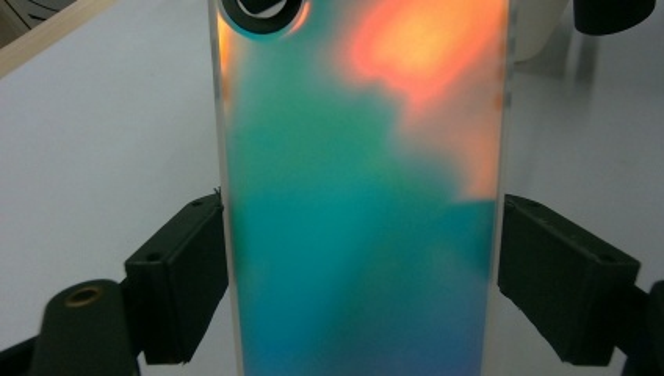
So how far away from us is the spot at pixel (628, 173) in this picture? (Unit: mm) It's about 185 mm away.
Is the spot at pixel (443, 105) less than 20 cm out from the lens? Yes.
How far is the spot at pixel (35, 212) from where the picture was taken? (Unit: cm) I'd estimate 20.5 cm.
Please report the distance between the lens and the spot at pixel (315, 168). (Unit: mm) It's about 82 mm away.
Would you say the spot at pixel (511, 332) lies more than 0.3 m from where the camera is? No.
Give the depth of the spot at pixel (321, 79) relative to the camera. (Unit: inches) 3.0 in from the camera.
